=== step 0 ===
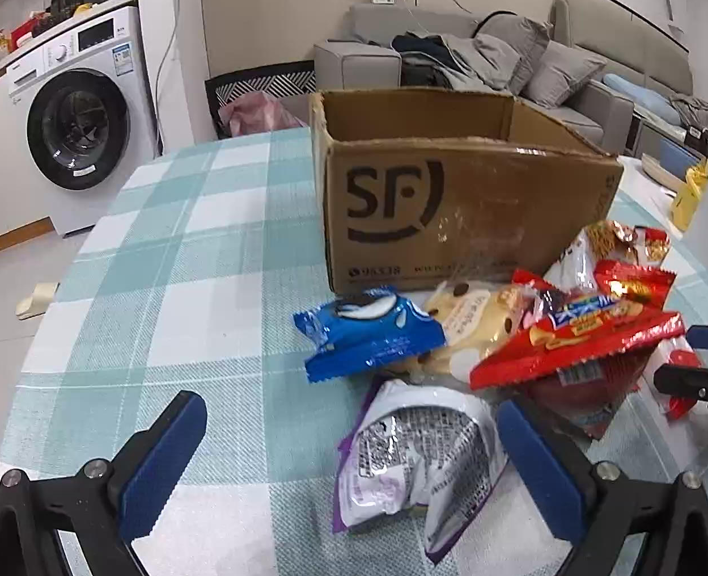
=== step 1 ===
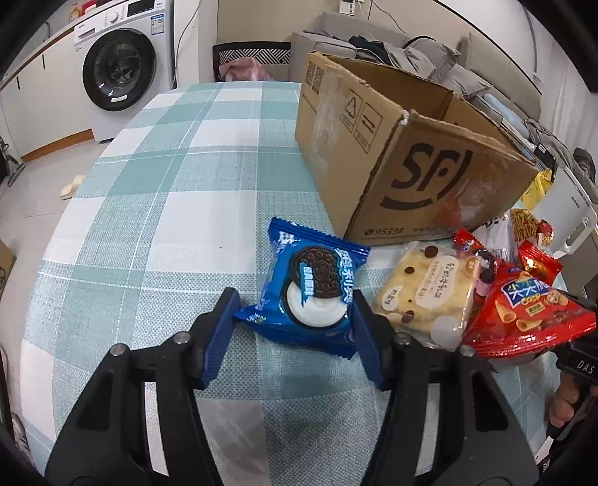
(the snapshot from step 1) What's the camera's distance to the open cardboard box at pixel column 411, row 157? 12.0 cm
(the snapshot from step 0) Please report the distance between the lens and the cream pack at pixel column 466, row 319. 22.2 cm
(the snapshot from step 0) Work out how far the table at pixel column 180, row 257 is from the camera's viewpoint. 34.5 cm
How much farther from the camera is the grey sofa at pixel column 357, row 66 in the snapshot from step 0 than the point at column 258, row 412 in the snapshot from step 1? 102.0 cm
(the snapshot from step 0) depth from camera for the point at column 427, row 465 14.1 cm
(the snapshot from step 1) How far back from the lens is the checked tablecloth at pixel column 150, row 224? 18.9 cm
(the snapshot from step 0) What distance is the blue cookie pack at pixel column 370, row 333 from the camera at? 20.0 cm
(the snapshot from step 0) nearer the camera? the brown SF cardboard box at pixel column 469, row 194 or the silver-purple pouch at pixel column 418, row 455 the silver-purple pouch
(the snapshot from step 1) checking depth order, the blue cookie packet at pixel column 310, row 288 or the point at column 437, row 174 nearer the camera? the blue cookie packet at pixel column 310, row 288
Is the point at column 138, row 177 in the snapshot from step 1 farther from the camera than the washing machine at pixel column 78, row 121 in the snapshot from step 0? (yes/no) no
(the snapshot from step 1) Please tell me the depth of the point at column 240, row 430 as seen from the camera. 10.2 cm
